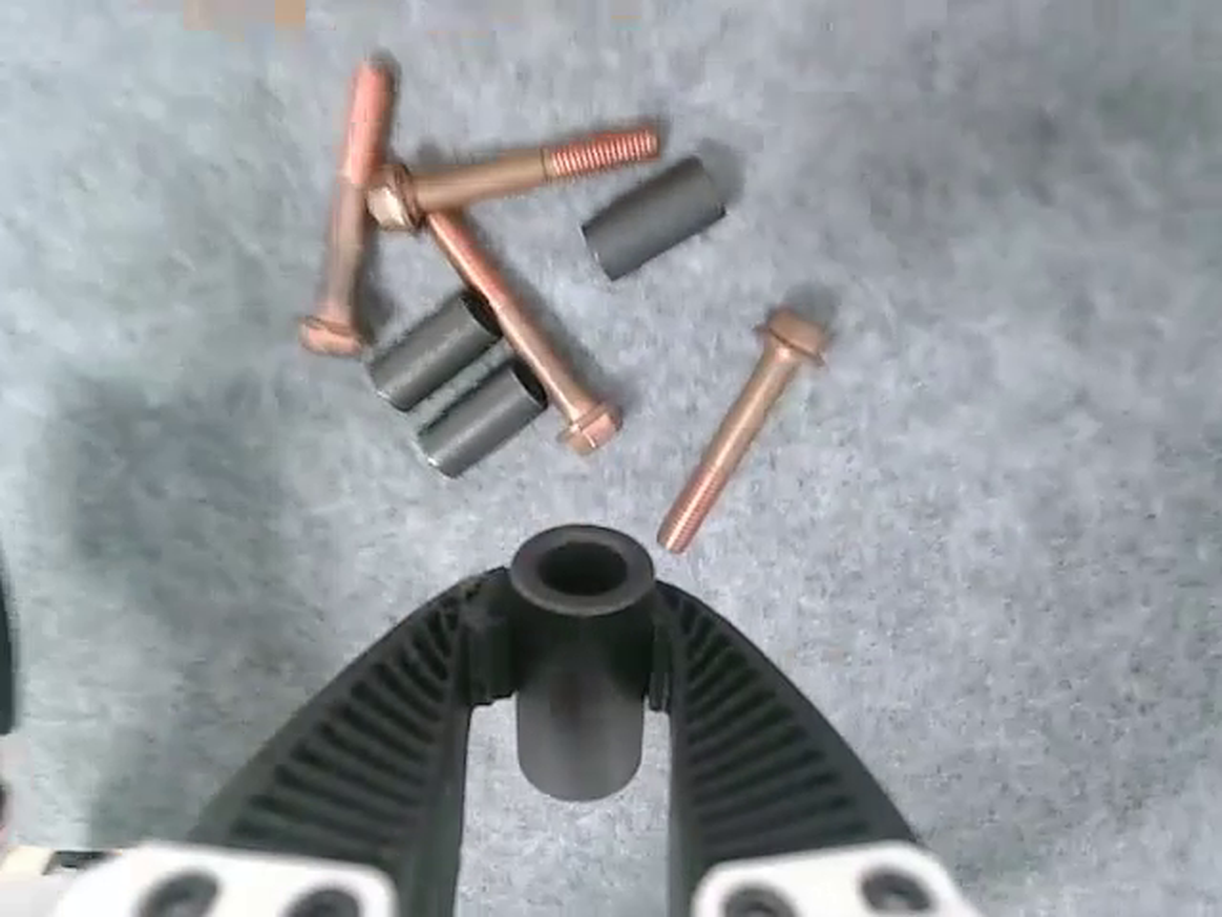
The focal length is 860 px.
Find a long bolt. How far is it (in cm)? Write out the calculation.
Location: (791, 339)
Endpoints: (707, 515), (803, 318)
Size in the image = sqrt((803 - 707)^2 + (515 - 318)^2) = 219 px
Real size ≈ 6.3 cm
Distance = focal length * real size / size in the image = 860 * 6.3 / 219 = 24.7 cm
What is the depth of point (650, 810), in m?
0.276
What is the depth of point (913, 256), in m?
0.229
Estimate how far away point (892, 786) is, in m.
0.267
